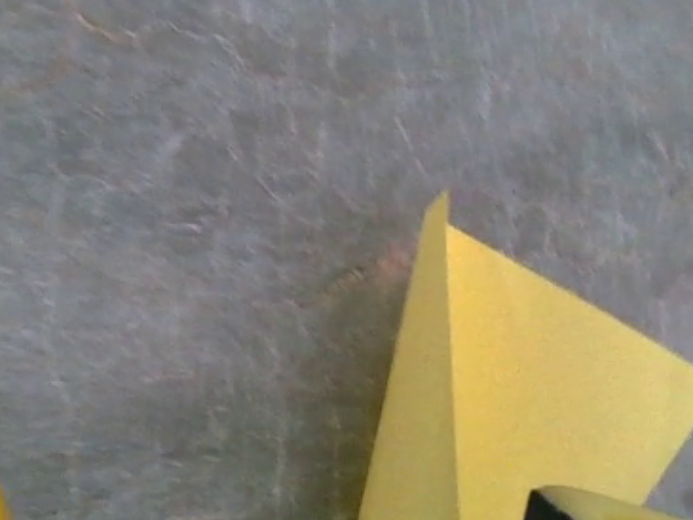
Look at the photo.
Q1. Estimate the camera's range to point (126,276). In cm, please.
A1. approximately 15.6 centimetres

Q2. Which is nearer in depth, point (297,135) or point (114,116)?
A2. point (114,116)

Q3. Work out how far point (337,511) is from the camera's viewpoint. In cm, please.
A3. approximately 20.3 centimetres

Q4. What is the range offset of point (365,130) behind point (166,426)? In cm, please.
A4. approximately 5.4 centimetres

Q5. For this image, is point (230,407) less than 42 centimetres away from the camera?
A5. yes

Q6. Measure point (337,511) to point (166,426), straight line. In cm, please.
A6. approximately 6.3 centimetres

